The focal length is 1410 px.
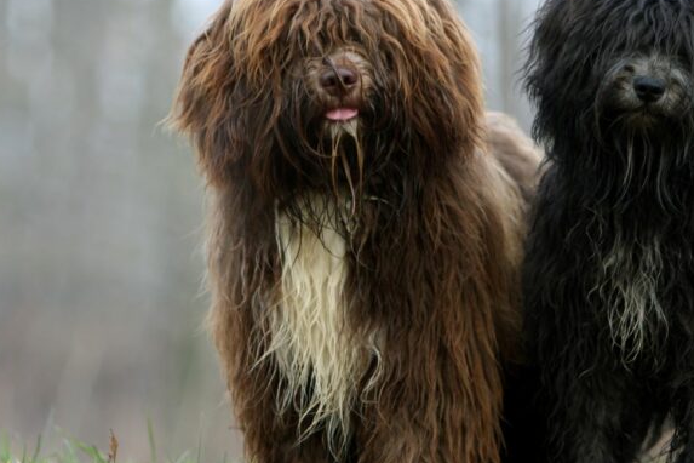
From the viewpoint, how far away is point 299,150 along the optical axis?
17.0ft

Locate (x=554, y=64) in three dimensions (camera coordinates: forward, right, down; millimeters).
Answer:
(5432, 800, -644)

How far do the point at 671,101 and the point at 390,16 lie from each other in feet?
3.57

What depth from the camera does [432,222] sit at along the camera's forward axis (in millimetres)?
5389

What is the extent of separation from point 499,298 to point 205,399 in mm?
18157

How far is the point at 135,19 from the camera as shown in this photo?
82.5 ft

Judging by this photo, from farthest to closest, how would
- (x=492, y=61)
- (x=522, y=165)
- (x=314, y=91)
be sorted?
(x=492, y=61) > (x=522, y=165) > (x=314, y=91)

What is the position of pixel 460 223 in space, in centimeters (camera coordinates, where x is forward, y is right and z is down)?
(547, 44, -3)

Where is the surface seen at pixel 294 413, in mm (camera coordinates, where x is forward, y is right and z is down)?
(5783, -211, 743)

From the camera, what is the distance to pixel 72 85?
2575 centimetres

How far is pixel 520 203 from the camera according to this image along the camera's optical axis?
6.23 meters

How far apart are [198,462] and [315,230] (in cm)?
162

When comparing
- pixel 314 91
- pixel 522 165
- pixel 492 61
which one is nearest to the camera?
pixel 314 91

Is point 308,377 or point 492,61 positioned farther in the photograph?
point 492,61

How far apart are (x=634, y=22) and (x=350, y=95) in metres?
1.10

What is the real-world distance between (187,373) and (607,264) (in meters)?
20.1

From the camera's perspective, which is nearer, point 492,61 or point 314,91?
point 314,91

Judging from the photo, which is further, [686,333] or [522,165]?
[522,165]

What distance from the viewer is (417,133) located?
17.2 feet

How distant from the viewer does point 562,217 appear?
5.46 meters

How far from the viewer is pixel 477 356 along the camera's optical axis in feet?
18.3

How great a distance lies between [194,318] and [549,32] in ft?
63.3

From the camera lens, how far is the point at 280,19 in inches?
208
